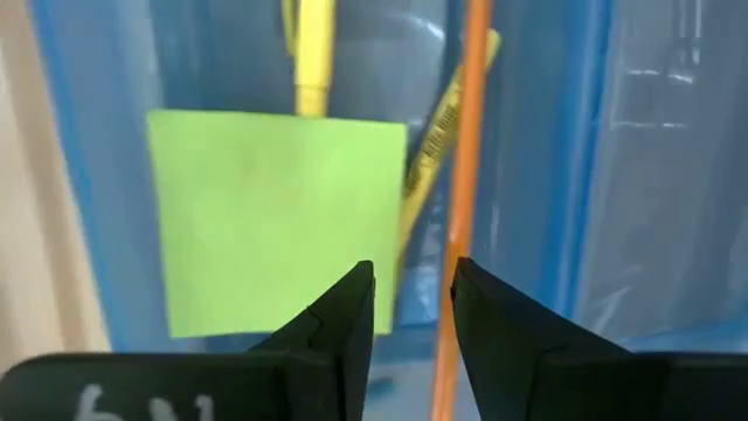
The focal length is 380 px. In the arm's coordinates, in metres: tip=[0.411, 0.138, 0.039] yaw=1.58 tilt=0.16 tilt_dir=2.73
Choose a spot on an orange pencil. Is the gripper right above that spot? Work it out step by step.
Orange pencil: at (469, 164)
Spot straight below the gripper: (403, 249)
Gap right in the image ≈ 0.015 m
Gap up in the image ≈ 0.032 m
Image right, in the arm's axes = (cos(yaw), sin(yaw)) = (cos(1.58), sin(1.58)) = (-0.009, 1.000)
Image up, in the arm's axes = (-sin(yaw), cos(yaw)) = (-1.000, -0.009)
Move = gap right × image right + gap up × image up = 0.015 × (-0.009, 1.000) + 0.032 × (-1.000, -0.009) = (-0.032, 0.015) m
New position = tip + move = (0.411, 0.138) + (-0.032, 0.015) = (0.379, 0.153) m
Distance to move = √((-0.032)² + 0.015²) = 0.035 m
Lined up (within 0.02 m)? 0.035 ≥ 0.02, so no
